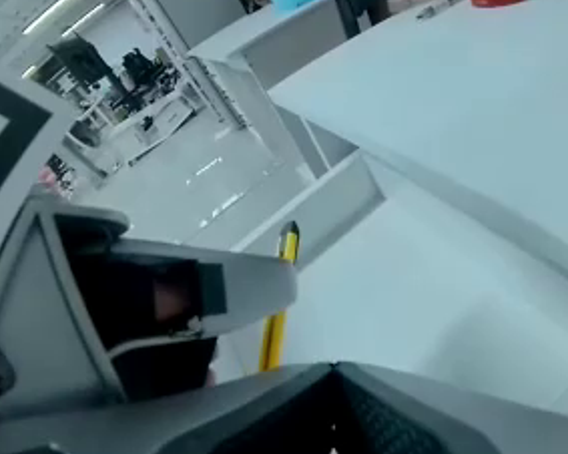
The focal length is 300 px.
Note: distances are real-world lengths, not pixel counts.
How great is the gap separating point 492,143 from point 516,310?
7.68 inches

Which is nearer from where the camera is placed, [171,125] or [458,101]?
[458,101]

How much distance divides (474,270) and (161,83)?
4399 millimetres

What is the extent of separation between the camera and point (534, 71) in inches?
5.41

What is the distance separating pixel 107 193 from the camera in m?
3.18

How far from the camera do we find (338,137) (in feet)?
1.22

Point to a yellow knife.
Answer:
(279, 318)

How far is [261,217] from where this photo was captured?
150.0 centimetres

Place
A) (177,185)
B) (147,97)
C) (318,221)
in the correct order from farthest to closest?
(147,97) → (177,185) → (318,221)

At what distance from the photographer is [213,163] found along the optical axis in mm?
2189

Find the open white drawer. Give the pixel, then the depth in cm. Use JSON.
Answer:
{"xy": [394, 254], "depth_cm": 34.3}

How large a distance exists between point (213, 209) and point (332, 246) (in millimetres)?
1473

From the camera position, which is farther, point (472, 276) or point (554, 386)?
point (472, 276)

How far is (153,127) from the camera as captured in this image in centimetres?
342.2

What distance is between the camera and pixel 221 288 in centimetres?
11.5

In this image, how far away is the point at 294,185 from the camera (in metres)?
1.52

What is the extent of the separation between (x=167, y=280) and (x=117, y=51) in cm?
494.3

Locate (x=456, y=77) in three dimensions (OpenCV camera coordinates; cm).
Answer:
(11.7, -10.5, 17.3)

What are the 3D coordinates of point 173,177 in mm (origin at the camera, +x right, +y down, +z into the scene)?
(-899, -389, 2422)
